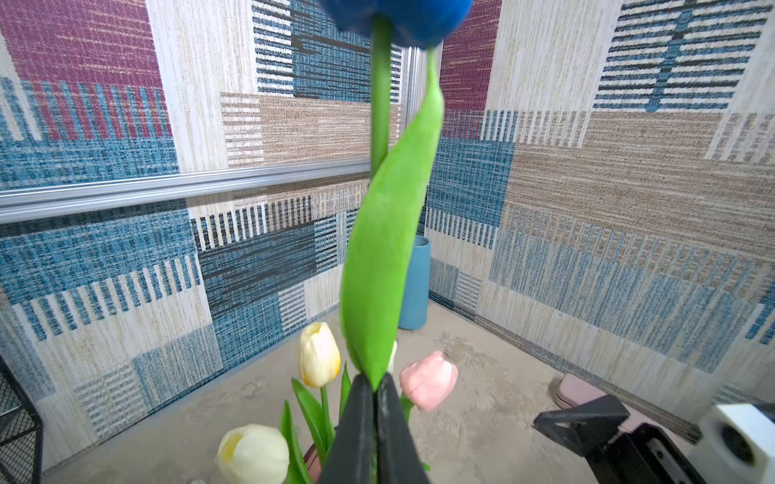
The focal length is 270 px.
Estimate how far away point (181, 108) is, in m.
0.414
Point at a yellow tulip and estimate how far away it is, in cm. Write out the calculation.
Position in the image: (251, 459)
Opposite edges: (217, 454), (288, 454)
Size in pixels = 288 - 217 = 71 px
Actual size ≈ 4.1 cm
Distance from the camera = focal length × actual size / size in pixels = 270 × 4.1 / 71 = 15.6 cm
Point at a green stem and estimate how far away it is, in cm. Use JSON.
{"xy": [383, 118], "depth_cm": 7.7}
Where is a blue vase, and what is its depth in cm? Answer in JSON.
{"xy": [418, 316], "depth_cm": 68.7}
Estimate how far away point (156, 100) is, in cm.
39.1
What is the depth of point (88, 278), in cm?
40.0
